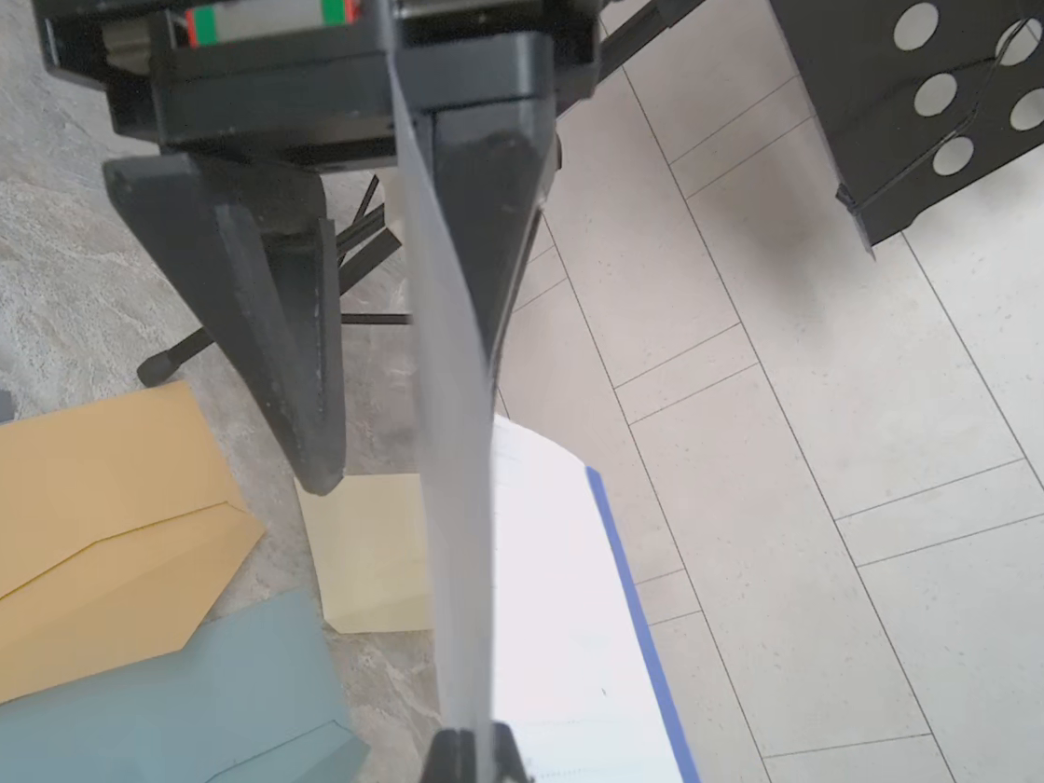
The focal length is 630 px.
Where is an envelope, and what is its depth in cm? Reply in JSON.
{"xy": [37, 550], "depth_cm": 36.1}
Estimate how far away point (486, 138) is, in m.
0.11
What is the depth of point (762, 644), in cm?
54.2
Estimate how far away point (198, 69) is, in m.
0.11
